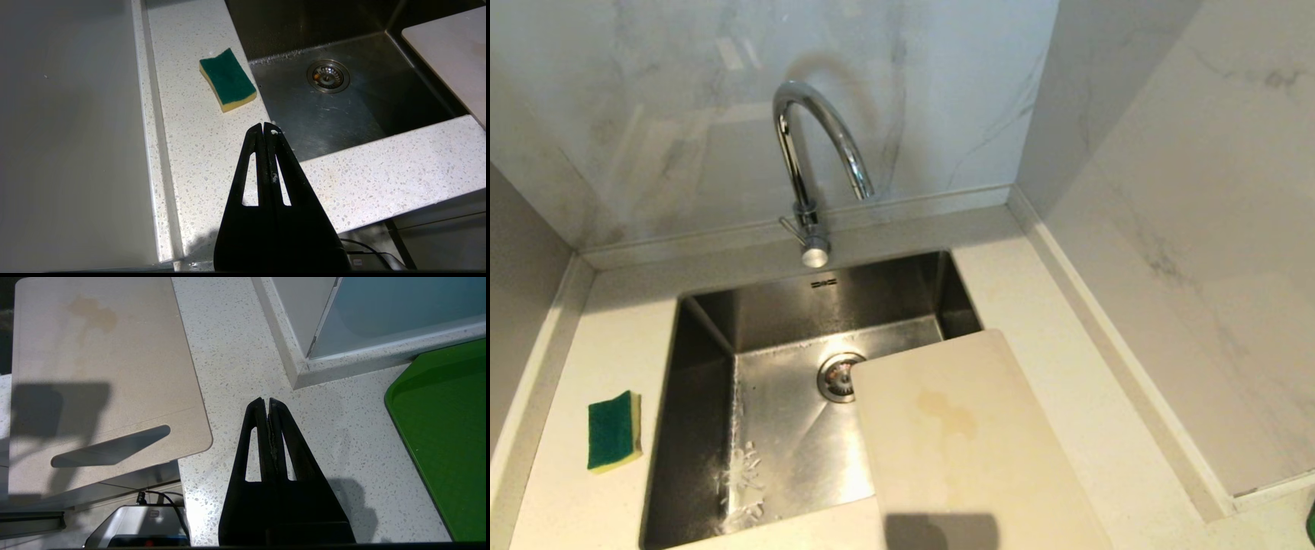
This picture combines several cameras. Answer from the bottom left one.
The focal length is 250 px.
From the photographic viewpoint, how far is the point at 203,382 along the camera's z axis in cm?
34.7

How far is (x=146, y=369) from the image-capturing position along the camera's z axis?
1.159ft

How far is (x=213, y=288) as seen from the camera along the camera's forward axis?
0.406 metres

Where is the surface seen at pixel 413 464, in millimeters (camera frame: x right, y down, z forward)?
(211, 61, 299)

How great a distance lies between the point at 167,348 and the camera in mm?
365

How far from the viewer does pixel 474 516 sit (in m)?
0.274

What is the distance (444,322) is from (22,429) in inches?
22.27

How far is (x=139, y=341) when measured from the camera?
0.369 meters

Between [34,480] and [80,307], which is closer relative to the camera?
[34,480]

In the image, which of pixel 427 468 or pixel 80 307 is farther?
pixel 80 307

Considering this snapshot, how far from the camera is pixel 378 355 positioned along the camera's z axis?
30.8 cm

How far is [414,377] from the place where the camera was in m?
0.317

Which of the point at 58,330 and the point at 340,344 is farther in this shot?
the point at 58,330

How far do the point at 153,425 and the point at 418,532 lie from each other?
0.345 meters

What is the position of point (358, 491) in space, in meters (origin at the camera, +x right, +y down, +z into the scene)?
(0.138, 0.091, 0.291)

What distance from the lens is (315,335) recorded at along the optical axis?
265 mm

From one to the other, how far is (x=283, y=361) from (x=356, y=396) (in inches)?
4.38

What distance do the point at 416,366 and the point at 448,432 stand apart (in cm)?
9.4

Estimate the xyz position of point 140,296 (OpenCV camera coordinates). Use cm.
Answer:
(-17.0, -19.6, 39.8)

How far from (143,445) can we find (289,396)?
20.6 cm

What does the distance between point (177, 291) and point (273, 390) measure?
0.240 m
